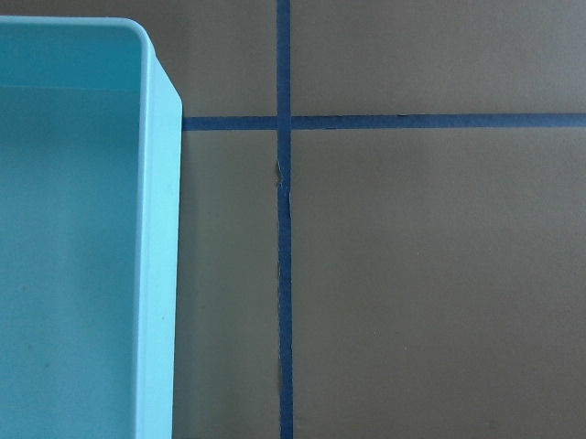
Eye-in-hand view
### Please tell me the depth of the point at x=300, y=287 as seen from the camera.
32.5 cm

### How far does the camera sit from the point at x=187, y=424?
32.6 cm

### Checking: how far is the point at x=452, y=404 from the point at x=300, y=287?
14.9 cm

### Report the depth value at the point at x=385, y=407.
32.7 cm

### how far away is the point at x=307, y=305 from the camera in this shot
32.6 cm

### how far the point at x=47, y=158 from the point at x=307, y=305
22.7 cm

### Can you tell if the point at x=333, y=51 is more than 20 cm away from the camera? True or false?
True

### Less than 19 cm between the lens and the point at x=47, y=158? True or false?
False

